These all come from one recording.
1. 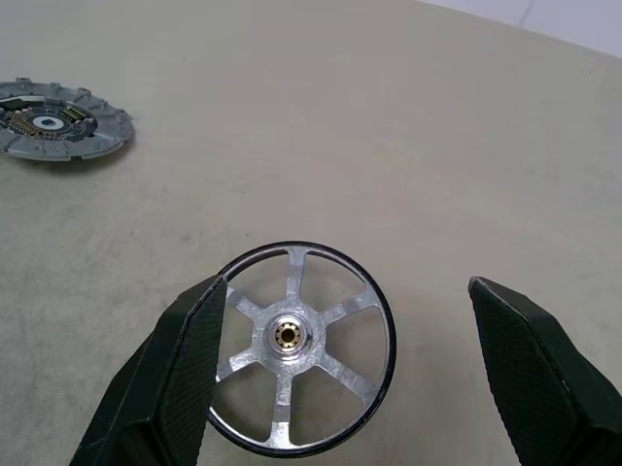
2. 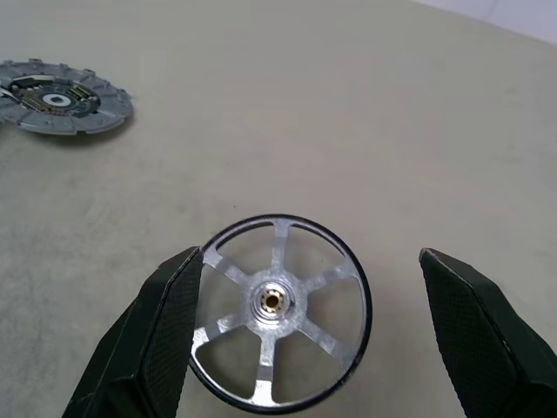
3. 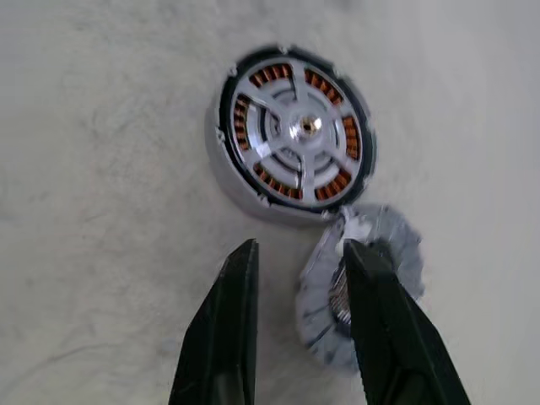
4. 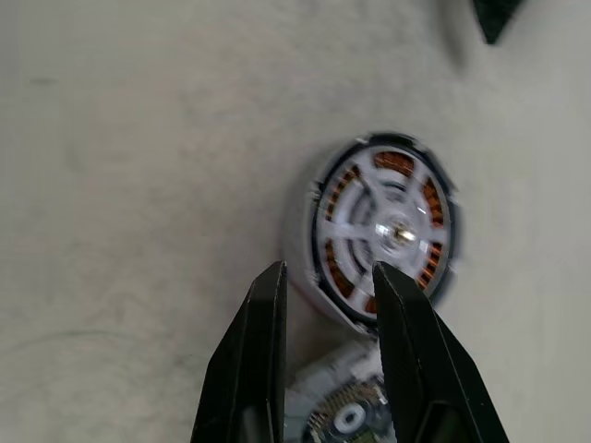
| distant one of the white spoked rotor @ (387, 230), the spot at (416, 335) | The white spoked rotor @ (387, 230). |
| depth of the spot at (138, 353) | 12.5 centimetres. |
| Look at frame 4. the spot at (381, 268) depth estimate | 9.6 centimetres. |
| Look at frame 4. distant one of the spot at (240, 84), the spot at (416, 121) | The spot at (416, 121). |
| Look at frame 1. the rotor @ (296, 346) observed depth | 12.5 centimetres. |
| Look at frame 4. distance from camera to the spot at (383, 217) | 15.8 centimetres. |
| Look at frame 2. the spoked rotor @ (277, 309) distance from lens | 12.7 centimetres. |
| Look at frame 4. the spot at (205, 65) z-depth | 13.8 centimetres. |
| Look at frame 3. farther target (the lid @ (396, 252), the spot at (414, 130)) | The spot at (414, 130). |
